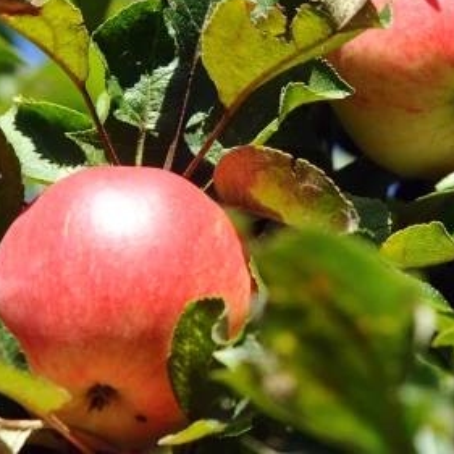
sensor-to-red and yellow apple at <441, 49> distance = 25.6 inches
